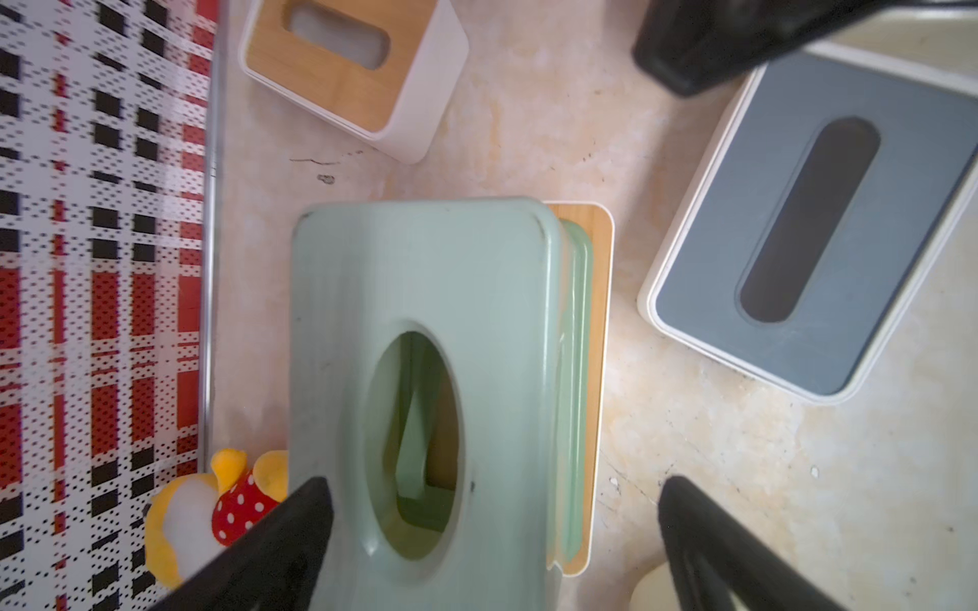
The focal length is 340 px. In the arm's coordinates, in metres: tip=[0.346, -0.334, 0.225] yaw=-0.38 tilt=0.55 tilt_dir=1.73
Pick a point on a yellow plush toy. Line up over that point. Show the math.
Yellow plush toy: pixel (205, 507)
Where the gripper would land: (511, 466)
Error right in the image ≈ -0.342 m
Error up in the image ≈ -0.136 m
Image right, in the arm's axes = (cos(yaw), sin(yaw)) = (cos(-0.38), sin(-0.38)) = (0.929, -0.371)
Image up, in the arm's axes = (-sin(yaw), cos(yaw)) = (0.371, 0.929)
Move = error right × image right + error up × image up = -0.342 × (0.929, -0.371) + (-0.136) × (0.371, 0.929) = (-0.368, 0.001) m
Target = tip + move = (0.346, -0.334) + (-0.368, 0.001) = (-0.022, -0.333) m
Length of the move = √((-0.368)² + 0.001²) = 0.368 m
Already lined up (within 0.02 m)? 0.368 ≥ 0.02, so no
